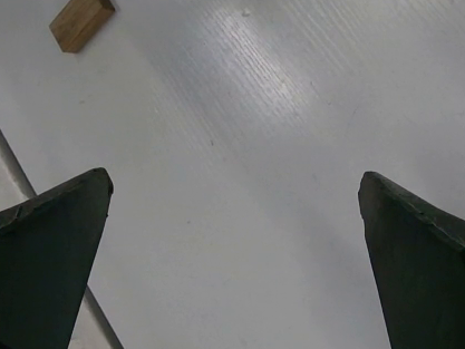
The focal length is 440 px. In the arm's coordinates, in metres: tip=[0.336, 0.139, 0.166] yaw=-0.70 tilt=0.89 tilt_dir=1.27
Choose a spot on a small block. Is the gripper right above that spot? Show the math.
Small block: pixel (87, 11)
Spot straight below the gripper: (346, 138)
Error right in the picture ≈ -0.212 m
Error up in the picture ≈ 0.096 m
Picture right, in the arm's axes = (cos(yaw), sin(yaw)) = (cos(-0.70), sin(-0.70)) = (0.765, -0.644)
Picture up, in the arm's axes = (-sin(yaw), cos(yaw)) = (0.644, 0.765)
Move = error right · picture right + error up · picture up = -0.212 · (0.765, -0.644) + 0.096 · (0.644, 0.765) = (-0.100, 0.210) m
Goal = tip + move = (0.336, 0.139) + (-0.100, 0.210) = (0.236, 0.349) m
Length of the move = √((-0.100)² + 0.210²) = 0.233 m
Lined up (within 0.02 m)? 0.233 ≥ 0.02, so no
